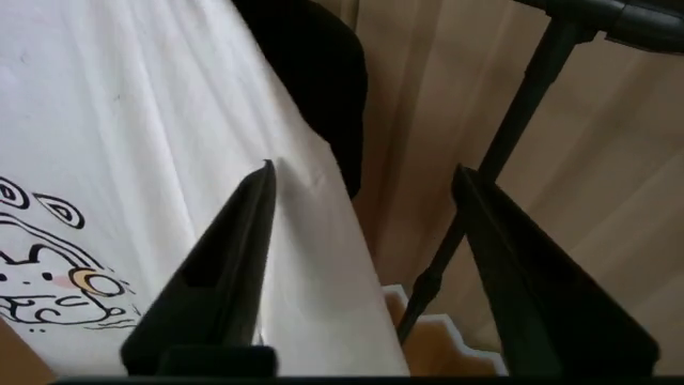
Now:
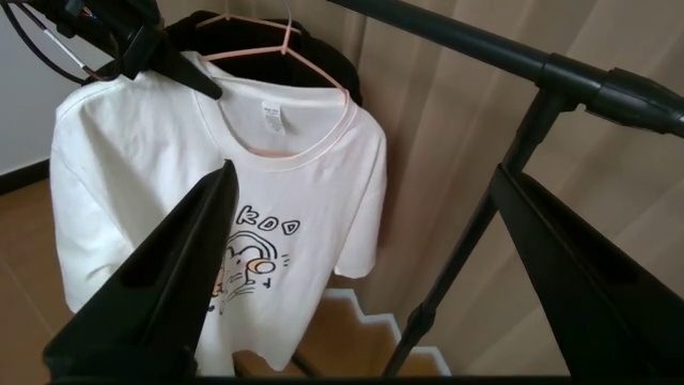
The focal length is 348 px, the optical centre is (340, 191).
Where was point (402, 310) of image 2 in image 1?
[411, 280]
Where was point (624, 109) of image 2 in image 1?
[653, 31]
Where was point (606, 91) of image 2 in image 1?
[631, 10]
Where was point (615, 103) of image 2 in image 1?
[641, 24]
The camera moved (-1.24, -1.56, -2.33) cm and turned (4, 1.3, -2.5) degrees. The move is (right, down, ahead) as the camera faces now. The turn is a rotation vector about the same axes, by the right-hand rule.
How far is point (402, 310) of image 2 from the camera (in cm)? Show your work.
In image 1: (411, 280)
Lens distortion: small
Without the rotation = (411, 280) rotated by (-4, -1.3, 2.5) degrees = (400, 309)
Shift in x = 400 - 402 = -2 px, too small to triangulate
Depth by eye ~ 121.7 cm
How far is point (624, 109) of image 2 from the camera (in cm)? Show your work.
In image 1: (653, 31)
Lens distortion: small
Without the rotation = (653, 31) rotated by (-4, -1.3, 2.5) degrees = (637, 75)
Shift in y = 75 - 109 = -34 px
Pixels from centre = 75 - 191 = -116 px
Depth = (focal length * move down - pixels from centre * move ahead) / shift = (348 * (-1.56) - (-116) * (-2.33)) / (-34) = (-542.88 - 270.28) / (-34) = -813.16 / (-34) = 23.9 cm
